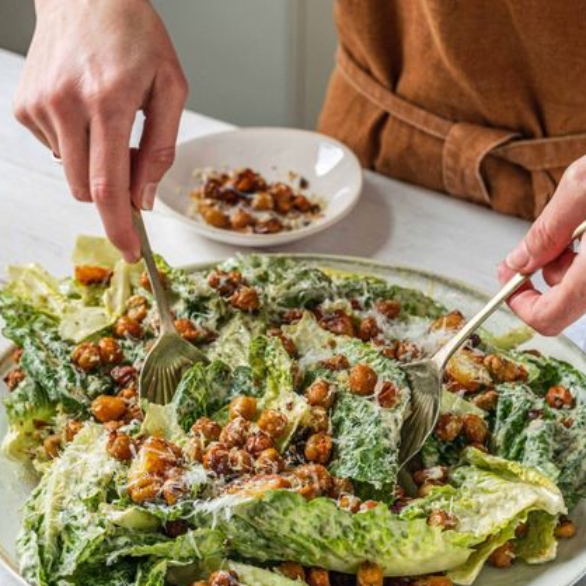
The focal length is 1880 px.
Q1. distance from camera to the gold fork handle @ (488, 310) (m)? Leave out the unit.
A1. 0.914

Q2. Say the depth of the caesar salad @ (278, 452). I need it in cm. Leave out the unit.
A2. 89.9

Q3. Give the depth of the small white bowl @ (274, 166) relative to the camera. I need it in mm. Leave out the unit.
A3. 1222

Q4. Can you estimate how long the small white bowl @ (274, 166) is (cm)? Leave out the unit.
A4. 13.0

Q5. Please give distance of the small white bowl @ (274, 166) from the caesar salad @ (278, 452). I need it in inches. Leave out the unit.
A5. 14.5

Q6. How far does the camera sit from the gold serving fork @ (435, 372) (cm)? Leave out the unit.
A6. 93.0

